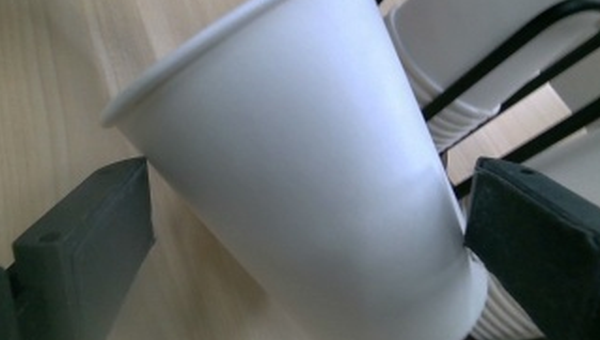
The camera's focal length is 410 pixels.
Pixel (465,286) — depth in cm? Roughly is fine.
I'd say 10 cm.
Looking at this photo, is pixel (87,162) or pixel (595,79) farther from where the picture was taken?
pixel (595,79)
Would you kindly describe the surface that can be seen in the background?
It is a light-coloured surface with a wood grain.
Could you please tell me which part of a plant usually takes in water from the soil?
The roots.
Give me the difference in range between pixel (333,320) and the paper cup at (300,173), the first being farther. Answer in cm. Roughly is fine.
Just about 3 cm.
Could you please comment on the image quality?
Somewhat soft and slightly blurry.
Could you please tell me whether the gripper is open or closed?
The gripper is open, with its two jaws spread apart.
How far are the paper cup at (300,173) and pixel (87,162) from each other in cm? Roughly is fine.
I'd say 11 cm.
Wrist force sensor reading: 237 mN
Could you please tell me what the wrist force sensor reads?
237 mN
